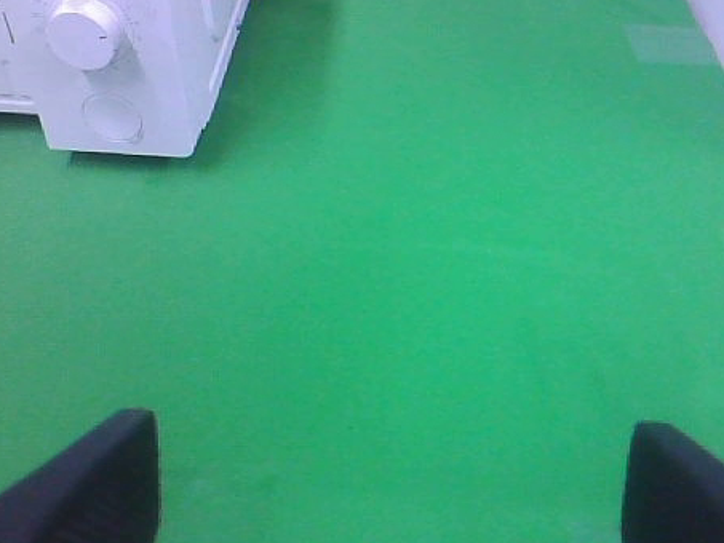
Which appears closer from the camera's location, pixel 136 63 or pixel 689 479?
pixel 689 479

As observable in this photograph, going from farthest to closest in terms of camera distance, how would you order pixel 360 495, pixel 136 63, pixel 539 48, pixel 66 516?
pixel 539 48 > pixel 136 63 > pixel 360 495 > pixel 66 516

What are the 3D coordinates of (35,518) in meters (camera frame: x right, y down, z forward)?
(-0.033, 0.025, 0.083)

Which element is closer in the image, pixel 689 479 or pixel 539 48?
pixel 689 479

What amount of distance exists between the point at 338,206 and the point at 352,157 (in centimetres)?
5.0

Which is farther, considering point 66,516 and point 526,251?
point 526,251

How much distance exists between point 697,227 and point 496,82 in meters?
0.192

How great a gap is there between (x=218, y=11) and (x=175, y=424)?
0.951ft

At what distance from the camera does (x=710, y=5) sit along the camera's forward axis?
66.7 cm

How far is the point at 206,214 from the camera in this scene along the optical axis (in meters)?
0.501

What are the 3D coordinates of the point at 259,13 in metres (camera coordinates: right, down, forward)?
(-0.083, -0.212, 0.660)

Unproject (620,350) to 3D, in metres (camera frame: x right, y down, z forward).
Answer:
(0.144, 0.044, 0.439)

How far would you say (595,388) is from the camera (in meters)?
0.422

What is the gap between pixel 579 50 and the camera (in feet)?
2.107

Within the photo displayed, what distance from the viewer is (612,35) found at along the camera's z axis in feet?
2.162

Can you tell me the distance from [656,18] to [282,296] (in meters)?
0.438

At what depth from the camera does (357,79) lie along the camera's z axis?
60.5cm

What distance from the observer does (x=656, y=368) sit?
1.418ft

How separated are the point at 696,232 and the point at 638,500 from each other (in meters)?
0.428

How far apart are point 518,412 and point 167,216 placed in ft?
0.804

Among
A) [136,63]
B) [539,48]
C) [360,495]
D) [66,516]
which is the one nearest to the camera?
[66,516]

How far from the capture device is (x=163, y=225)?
1.622ft

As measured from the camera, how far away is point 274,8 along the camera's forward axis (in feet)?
2.188
